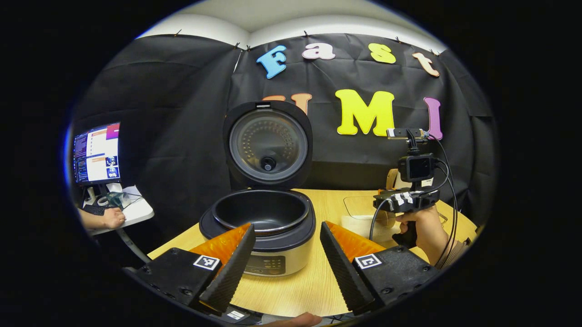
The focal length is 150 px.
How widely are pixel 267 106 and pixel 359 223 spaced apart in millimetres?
415

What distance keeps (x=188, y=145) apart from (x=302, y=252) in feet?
2.830

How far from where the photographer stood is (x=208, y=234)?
16.7cm

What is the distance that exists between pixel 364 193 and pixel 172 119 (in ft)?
3.886

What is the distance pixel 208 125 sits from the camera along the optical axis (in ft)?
2.559

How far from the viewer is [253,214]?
0.342 metres

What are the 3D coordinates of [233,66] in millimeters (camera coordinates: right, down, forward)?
(-442, -873, 795)

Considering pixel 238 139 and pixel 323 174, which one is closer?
pixel 238 139

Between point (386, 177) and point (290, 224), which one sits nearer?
point (290, 224)

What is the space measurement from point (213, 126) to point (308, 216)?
0.865m

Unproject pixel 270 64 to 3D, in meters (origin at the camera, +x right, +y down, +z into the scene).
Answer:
(-0.136, -0.792, 0.755)

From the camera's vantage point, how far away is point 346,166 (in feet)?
2.353

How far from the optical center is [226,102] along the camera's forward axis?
84.2cm

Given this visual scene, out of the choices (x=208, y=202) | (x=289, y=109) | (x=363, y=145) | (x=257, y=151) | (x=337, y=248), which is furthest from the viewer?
(x=208, y=202)

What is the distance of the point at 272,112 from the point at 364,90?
628 mm

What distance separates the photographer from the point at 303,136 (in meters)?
0.306

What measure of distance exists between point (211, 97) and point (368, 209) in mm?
1124

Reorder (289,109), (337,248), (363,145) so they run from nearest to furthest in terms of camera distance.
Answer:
(337,248)
(289,109)
(363,145)

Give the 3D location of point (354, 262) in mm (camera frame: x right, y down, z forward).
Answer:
(39, 67, 62)

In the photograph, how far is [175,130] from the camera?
61.6 cm

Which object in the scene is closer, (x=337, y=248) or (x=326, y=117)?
(x=337, y=248)

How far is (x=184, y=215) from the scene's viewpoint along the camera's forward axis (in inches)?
26.98

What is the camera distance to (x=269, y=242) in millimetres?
162
